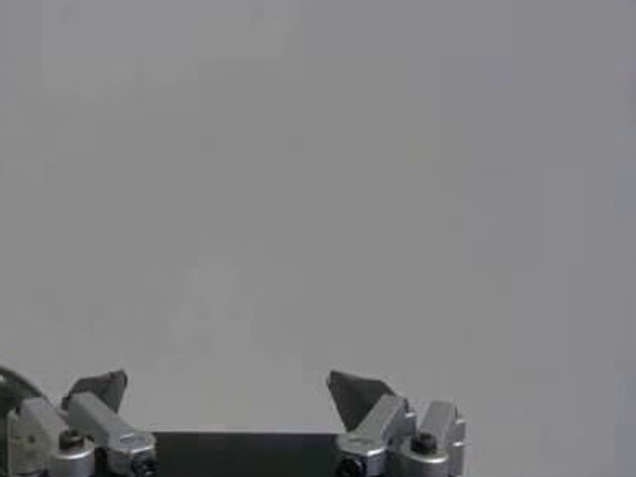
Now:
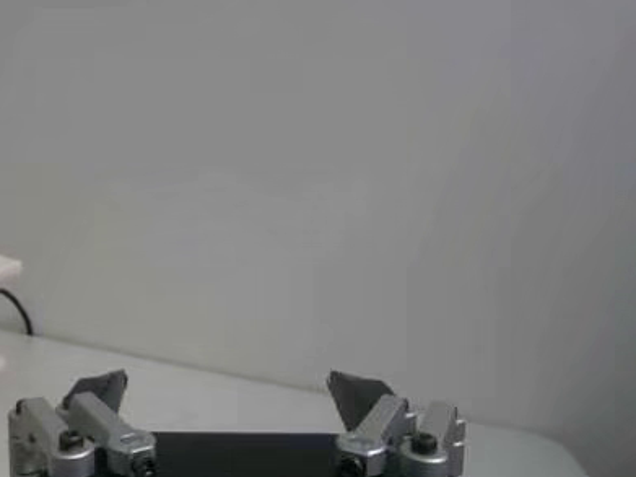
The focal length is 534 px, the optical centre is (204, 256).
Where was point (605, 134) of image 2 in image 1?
out of view
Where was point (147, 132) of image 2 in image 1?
[282, 343]
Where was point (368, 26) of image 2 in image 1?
[585, 276]
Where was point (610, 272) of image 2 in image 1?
out of view
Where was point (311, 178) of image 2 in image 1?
[483, 448]
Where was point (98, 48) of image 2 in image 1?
[244, 242]
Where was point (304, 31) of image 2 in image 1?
[493, 267]
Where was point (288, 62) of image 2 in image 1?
[467, 299]
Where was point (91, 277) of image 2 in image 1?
out of view
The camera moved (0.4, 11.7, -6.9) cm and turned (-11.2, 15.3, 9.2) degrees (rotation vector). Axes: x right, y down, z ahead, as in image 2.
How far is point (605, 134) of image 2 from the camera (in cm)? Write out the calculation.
Same point in image 1: out of view, so can't triangulate
Depth by eye: about 48.4 cm
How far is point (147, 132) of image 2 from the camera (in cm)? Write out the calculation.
Same point in image 1: (282, 343)
Lens distortion: small
Without the rotation = (282, 343) rotated by (11.2, -15.3, -9.2) degrees = (143, 236)
Shift in y = 236 - 132 = 104 px
Pixels from centre = 236 - 256 = -20 px
Depth = (focal length * move down - pixels from centre * move ahead) / shift = (534 * 11.7 - (-20) * (-6.9)) / 104 = (6247.8 - 138) / 104 = 6109.8 / 104 = 58.7 cm
